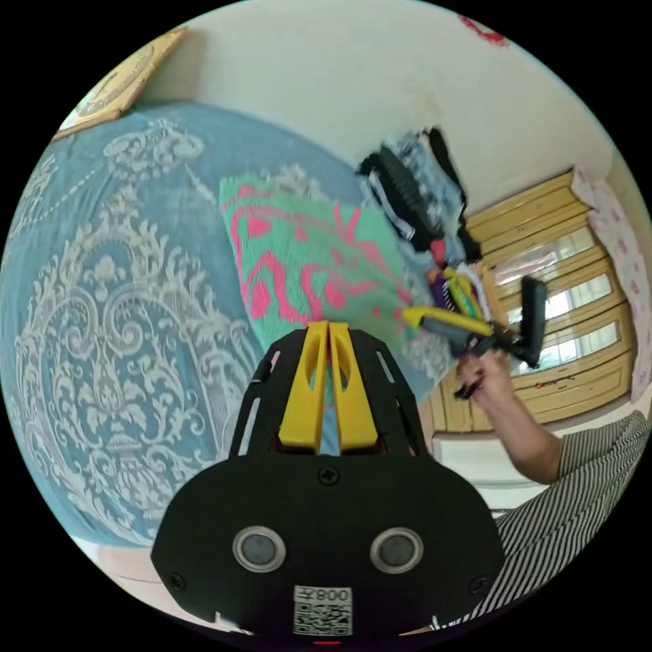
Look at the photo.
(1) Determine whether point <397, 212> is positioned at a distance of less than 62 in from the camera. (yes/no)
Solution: Yes.
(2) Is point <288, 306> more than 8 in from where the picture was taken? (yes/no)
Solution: Yes.
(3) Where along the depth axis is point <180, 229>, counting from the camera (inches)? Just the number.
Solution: 10.6
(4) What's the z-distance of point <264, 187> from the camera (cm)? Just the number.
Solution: 33.4
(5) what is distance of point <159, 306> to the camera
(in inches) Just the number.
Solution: 9.0
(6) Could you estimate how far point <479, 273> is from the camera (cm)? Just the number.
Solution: 86.5
